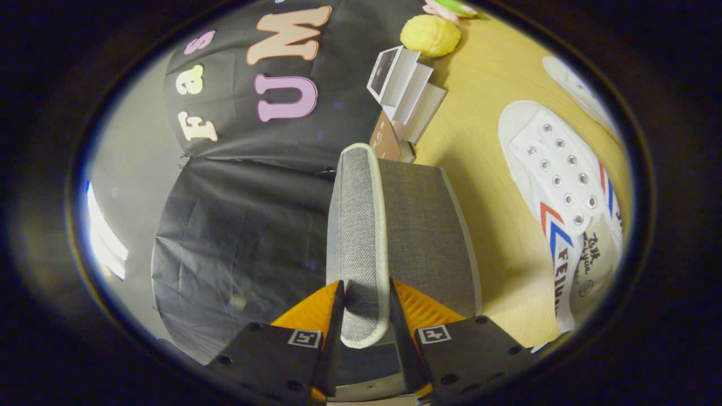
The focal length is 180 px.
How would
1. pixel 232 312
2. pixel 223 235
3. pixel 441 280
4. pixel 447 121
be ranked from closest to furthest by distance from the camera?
1. pixel 441 280
2. pixel 447 121
3. pixel 232 312
4. pixel 223 235

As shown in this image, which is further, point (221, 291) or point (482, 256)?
point (221, 291)

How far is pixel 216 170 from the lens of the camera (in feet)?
2.964

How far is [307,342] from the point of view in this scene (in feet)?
0.186

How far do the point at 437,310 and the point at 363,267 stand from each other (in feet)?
0.219

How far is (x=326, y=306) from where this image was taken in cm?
9.9

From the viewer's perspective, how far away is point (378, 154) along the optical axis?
1.787ft

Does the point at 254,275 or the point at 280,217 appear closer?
the point at 254,275

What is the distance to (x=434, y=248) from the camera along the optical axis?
19.0 centimetres

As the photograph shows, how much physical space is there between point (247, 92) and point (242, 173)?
0.568m

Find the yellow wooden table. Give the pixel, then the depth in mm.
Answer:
(479,113), 213 mm

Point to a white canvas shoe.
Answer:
(558,186)

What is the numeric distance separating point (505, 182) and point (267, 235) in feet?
3.140

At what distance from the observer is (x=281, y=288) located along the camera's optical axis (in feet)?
2.417

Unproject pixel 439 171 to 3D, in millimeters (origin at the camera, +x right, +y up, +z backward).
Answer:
(118, 71, -272)

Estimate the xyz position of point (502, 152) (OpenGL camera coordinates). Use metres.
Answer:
(0.184, 0.089, -0.187)

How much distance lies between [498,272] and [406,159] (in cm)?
33.2

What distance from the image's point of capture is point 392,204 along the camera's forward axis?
0.203 meters

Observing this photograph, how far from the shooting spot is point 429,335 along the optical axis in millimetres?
60
